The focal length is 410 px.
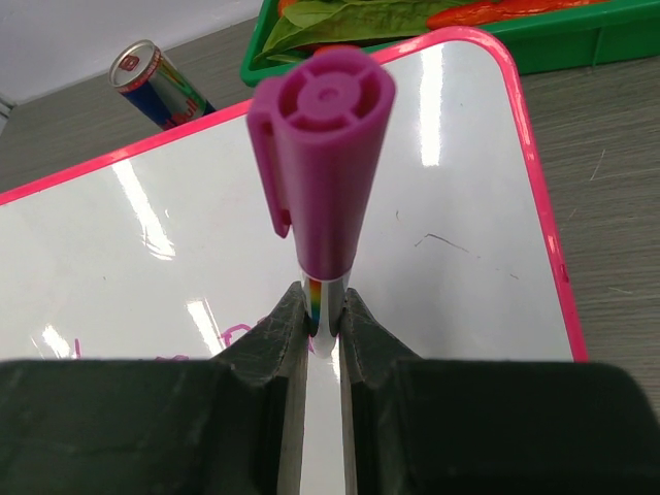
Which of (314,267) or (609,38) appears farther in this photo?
(609,38)

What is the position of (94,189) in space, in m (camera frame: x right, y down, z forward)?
(-0.118, -0.029, 0.199)

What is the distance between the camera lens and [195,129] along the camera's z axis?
0.186 metres

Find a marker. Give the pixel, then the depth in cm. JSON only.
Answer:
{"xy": [325, 156], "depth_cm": 4.3}

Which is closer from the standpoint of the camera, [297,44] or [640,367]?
[640,367]

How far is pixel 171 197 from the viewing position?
0.631 ft

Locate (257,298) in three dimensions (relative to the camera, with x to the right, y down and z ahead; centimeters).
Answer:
(-3.5, 2.4, 19.2)

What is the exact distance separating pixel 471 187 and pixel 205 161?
0.391ft

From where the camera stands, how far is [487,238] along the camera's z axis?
0.170 metres

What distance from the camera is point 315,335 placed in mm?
125

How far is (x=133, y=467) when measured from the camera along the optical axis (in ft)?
0.099

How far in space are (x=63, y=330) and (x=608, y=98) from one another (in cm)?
40.3

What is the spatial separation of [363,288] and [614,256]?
0.631 feet

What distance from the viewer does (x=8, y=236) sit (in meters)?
0.213

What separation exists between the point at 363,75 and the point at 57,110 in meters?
0.788

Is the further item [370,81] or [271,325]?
[271,325]

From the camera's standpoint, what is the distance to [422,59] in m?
0.164

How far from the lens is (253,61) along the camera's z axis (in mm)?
401
